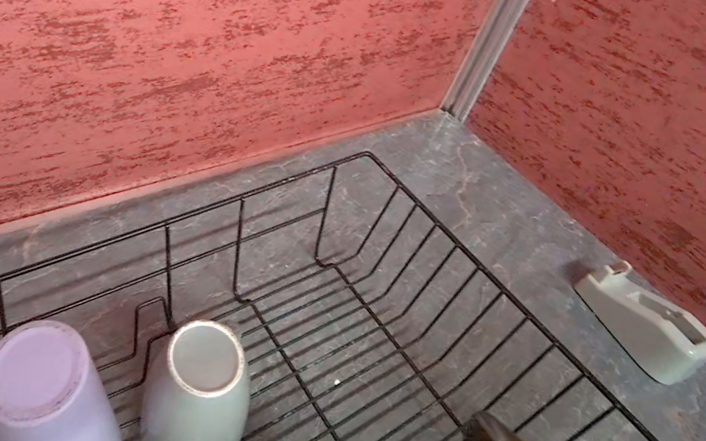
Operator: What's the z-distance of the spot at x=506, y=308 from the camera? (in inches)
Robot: 25.5 in
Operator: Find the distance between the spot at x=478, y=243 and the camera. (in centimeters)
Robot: 70.2 cm
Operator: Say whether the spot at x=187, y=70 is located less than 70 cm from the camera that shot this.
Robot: Yes
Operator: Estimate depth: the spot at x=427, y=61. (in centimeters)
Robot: 81.0 cm
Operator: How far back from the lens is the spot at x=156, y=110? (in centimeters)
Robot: 52.2 cm
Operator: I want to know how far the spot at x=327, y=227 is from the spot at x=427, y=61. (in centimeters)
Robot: 33.2 cm
